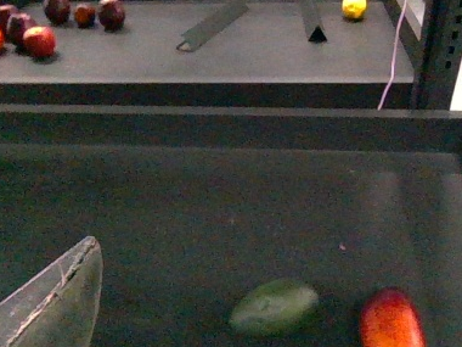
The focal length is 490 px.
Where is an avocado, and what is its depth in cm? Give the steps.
Pixel: (275, 306)
Opposite edges: (234, 307), (316, 307)
Apparent size = 316 − 234 = 82 px
Real size ≈ 8.9 cm
Distance from the camera = focal length × real size ÷ apparent size = 490 × 8.9 ÷ 82 = 53.2 cm
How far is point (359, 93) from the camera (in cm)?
89.1
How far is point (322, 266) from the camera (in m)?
0.61
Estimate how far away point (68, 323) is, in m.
0.08
